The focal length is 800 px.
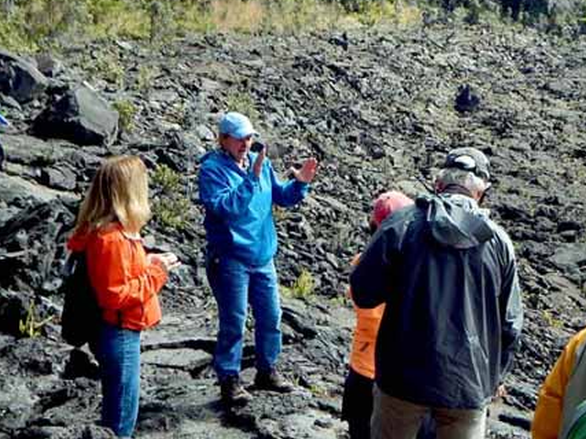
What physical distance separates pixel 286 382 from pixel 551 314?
5.76 m

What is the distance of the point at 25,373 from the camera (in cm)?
583

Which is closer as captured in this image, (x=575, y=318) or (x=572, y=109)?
(x=575, y=318)

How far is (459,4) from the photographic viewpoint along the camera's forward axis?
38.8 meters

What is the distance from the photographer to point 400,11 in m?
34.5

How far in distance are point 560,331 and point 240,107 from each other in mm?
8402

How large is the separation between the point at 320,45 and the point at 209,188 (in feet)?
65.6

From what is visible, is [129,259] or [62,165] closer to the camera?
[129,259]

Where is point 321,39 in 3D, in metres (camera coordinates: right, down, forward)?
(0.94, -5.62, 25.22)

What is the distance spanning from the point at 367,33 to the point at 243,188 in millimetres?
24317

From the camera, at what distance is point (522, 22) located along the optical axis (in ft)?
130

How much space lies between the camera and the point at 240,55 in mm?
20442

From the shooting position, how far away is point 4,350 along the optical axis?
19.8 feet

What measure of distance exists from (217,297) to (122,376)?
1.10 metres

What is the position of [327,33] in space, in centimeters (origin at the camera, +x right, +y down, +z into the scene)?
(117, -611, 2659)

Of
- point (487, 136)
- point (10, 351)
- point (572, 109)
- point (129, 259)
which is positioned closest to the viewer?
point (129, 259)

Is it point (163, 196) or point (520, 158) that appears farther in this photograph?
point (520, 158)

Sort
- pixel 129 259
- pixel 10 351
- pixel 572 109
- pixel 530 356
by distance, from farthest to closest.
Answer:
pixel 572 109 → pixel 530 356 → pixel 10 351 → pixel 129 259

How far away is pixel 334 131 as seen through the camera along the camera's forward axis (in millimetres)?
16867

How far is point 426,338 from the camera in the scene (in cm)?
273

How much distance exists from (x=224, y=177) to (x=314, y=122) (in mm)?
12411

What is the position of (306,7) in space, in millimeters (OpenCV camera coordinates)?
(532, -7351, 28166)

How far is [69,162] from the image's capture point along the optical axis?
11846mm
